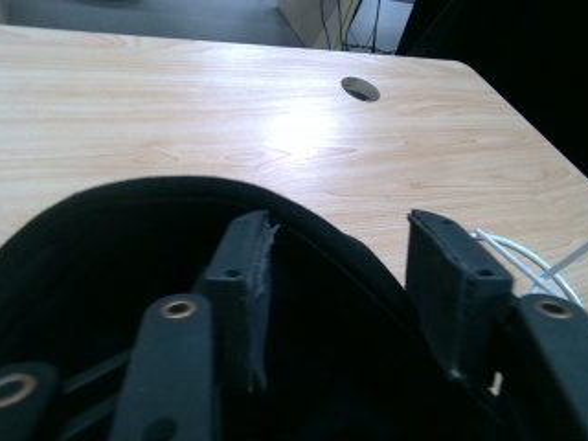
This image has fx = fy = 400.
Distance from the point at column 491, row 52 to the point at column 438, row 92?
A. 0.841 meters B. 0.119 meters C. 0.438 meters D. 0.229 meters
A
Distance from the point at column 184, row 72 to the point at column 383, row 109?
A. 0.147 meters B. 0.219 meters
B
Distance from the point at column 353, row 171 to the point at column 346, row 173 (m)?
0.010 meters.
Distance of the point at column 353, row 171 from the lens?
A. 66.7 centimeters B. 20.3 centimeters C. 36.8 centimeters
C
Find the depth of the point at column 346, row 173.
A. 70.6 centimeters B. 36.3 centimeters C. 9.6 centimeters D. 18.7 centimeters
B
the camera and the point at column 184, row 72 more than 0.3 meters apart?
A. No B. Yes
B
